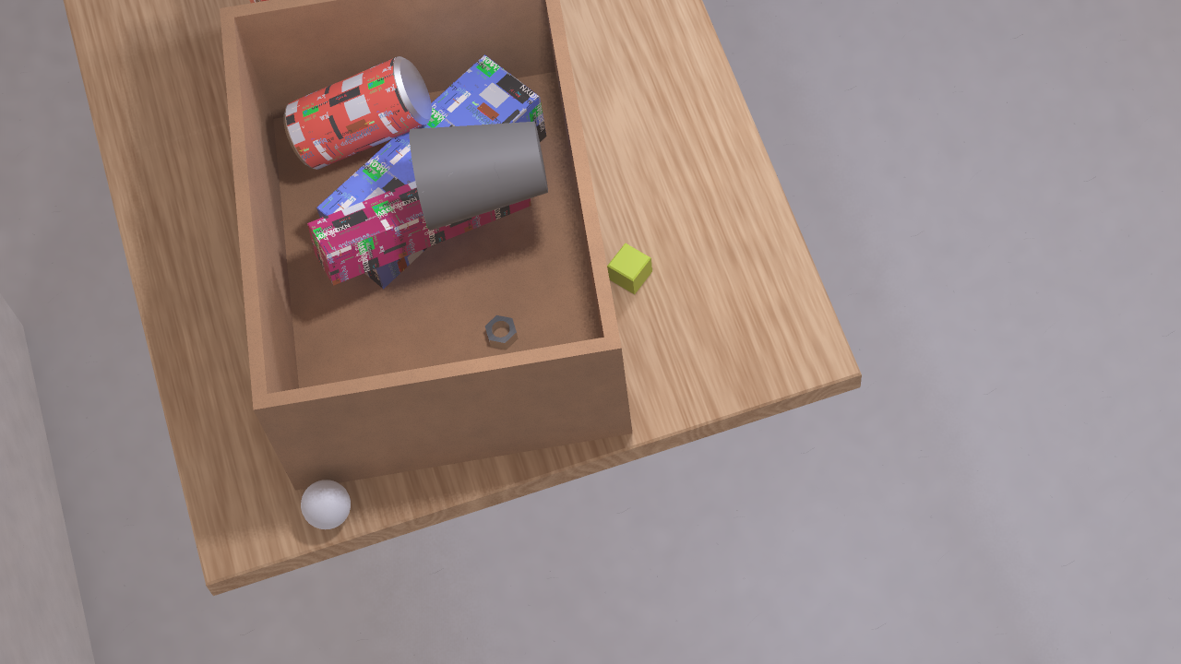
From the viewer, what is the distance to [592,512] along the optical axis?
9.074 feet

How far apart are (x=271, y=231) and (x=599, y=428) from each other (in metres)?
0.344

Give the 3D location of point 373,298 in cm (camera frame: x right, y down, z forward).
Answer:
(-19.9, -3.1, 187.7)

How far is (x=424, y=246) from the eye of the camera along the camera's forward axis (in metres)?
1.813

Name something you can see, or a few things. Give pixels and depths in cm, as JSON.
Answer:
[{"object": "can", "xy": [357, 112], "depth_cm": 183.6}, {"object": "cube", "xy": [629, 268], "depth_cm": 184.2}]

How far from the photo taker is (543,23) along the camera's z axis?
1.902 meters

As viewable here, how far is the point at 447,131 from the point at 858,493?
46.88 inches

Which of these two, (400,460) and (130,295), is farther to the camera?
(130,295)

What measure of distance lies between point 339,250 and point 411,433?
173mm

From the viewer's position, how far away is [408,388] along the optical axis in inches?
65.20

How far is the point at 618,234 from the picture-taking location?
1.892 meters

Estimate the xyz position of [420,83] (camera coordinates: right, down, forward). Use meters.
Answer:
(-0.155, -0.226, 1.869)

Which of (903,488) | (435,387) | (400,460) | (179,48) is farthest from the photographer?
(903,488)

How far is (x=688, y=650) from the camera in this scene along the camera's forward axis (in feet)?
8.758

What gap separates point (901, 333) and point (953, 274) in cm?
12.0

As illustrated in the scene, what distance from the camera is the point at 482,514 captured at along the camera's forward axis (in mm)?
2776

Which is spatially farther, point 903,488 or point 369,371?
point 903,488

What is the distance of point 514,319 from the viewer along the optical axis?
1857 mm
